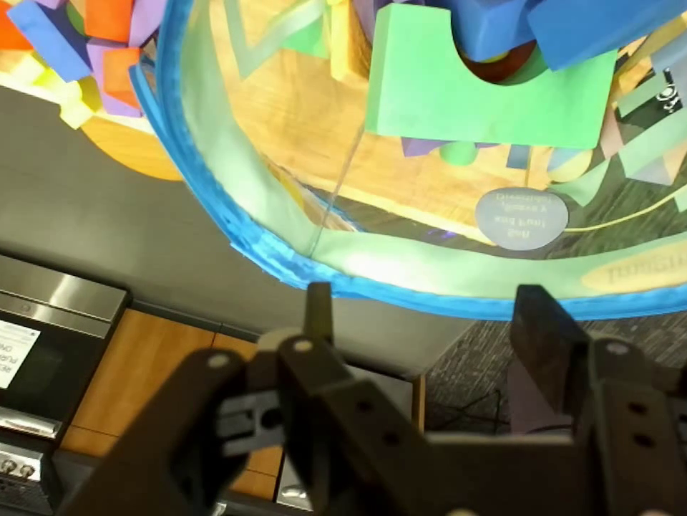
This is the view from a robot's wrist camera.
Say the depth of the point at 132,392. [feet] Leave out the unit.
7.1
Between the point at 464,377 and the point at 177,227, what's closest to the camera?
point at 177,227
Give me the range from the camera to the point at 116,366. [feet] Leave out the unit.
7.3
5.7 feet — is the point at 190,327 closer than that to the camera? Return a boolean.
False
distance from the point at 190,327 to the point at 132,392, in feet? Leave out the unit.
1.3
The point at 196,307 — depth, in feet? Leave out the unit.
8.1
